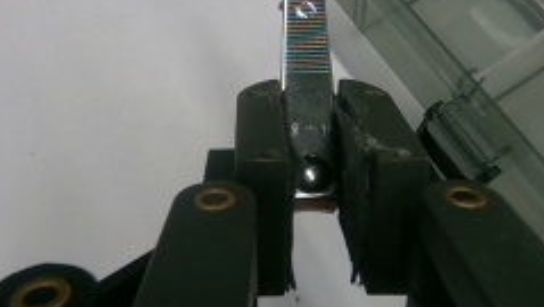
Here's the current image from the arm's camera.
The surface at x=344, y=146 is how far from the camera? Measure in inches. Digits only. 3.7
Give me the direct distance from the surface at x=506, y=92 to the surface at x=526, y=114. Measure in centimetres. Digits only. 1.0
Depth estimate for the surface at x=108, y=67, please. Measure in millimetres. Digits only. 190
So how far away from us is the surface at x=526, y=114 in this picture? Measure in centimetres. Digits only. 16.7
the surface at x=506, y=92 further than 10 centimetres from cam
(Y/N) Y.
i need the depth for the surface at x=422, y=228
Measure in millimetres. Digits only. 75
